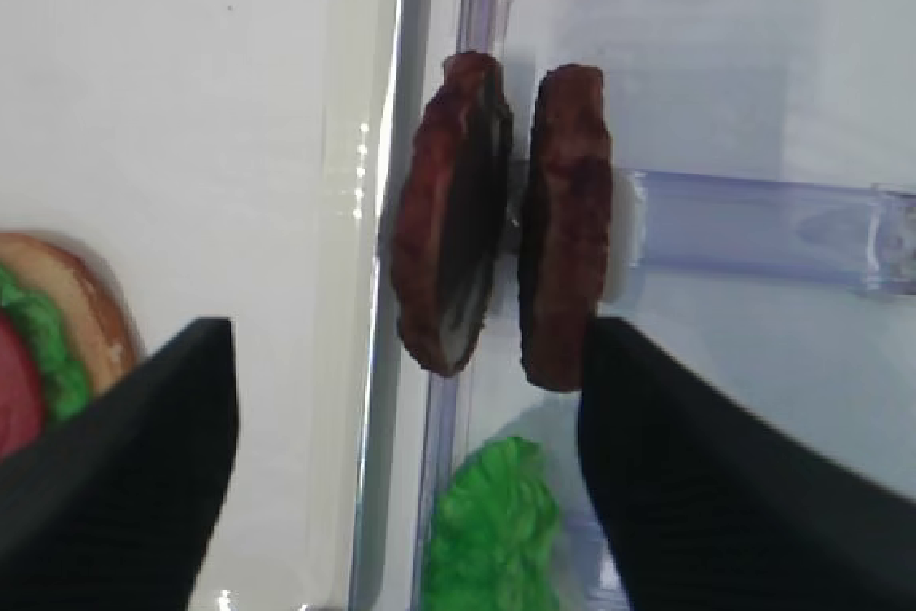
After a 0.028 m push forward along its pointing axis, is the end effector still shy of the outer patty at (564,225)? yes
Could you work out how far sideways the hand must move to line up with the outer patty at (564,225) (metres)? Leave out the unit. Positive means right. 0.036
